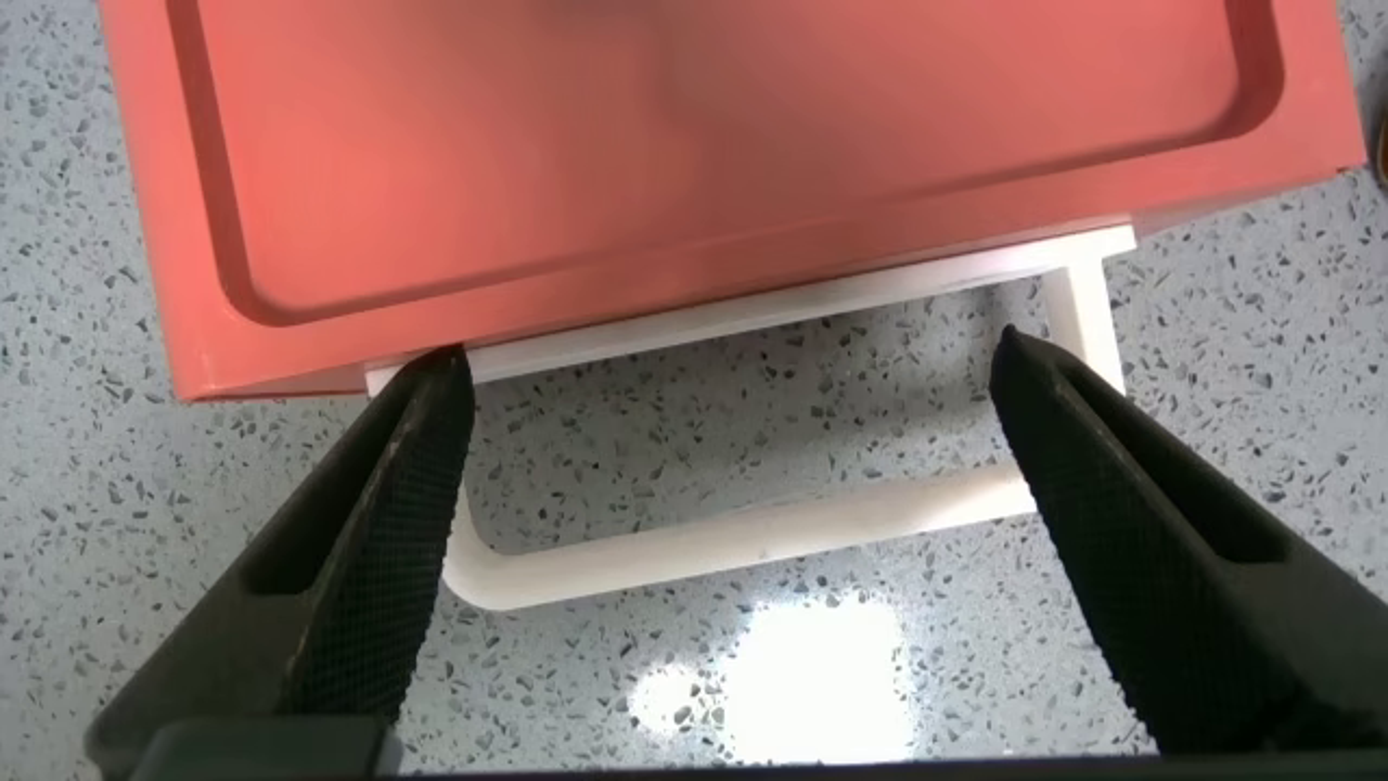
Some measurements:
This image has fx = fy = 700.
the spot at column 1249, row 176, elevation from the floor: 80 millimetres
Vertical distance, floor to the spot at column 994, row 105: 75 millimetres
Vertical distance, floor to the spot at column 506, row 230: 74 millimetres
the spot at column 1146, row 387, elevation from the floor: 0 millimetres
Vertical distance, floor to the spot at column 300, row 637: 121 millimetres
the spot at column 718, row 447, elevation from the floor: 0 millimetres
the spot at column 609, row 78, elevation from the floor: 73 millimetres
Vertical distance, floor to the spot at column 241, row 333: 80 millimetres
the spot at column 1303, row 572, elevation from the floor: 117 millimetres
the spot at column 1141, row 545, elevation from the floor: 107 millimetres
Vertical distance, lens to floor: 189 millimetres
